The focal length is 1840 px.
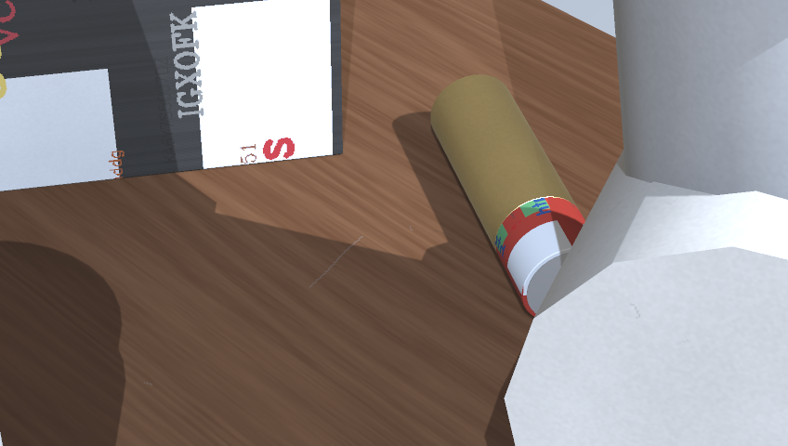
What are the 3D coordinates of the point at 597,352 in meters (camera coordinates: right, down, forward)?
(0.025, 0.016, 0.229)

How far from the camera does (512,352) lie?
400mm

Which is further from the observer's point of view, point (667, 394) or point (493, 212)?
point (493, 212)

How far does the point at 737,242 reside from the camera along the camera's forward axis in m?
0.211

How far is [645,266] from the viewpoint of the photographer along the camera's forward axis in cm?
21.8

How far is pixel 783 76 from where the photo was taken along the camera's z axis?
0.208 meters

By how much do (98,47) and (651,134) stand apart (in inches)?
8.75

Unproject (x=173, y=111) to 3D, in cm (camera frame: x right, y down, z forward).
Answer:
(-5.3, -2.7, 43.9)

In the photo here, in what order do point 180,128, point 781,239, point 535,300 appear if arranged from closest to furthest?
point 781,239 < point 535,300 < point 180,128

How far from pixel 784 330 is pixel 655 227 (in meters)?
0.020

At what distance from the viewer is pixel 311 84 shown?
0.441 metres

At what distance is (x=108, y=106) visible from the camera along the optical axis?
434 millimetres

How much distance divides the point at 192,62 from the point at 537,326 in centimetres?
21.8

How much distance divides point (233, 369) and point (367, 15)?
146 millimetres

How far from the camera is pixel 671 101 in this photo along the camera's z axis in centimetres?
22.1

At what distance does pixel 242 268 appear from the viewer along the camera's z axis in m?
0.422

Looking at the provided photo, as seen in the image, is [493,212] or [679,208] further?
[493,212]
